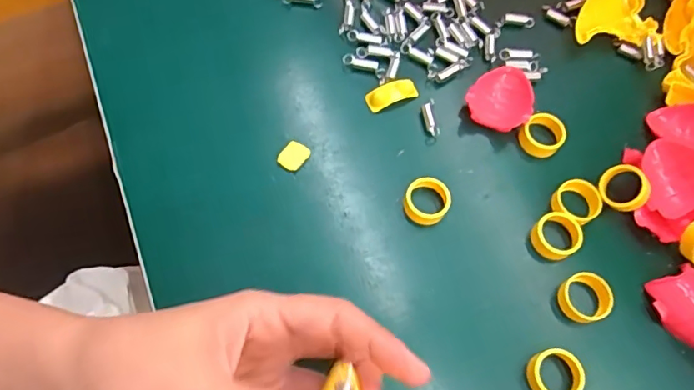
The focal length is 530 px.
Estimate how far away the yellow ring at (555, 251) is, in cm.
30.0
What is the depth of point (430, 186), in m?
0.298
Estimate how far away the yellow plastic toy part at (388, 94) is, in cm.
33.5
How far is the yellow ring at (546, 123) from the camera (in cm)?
32.7
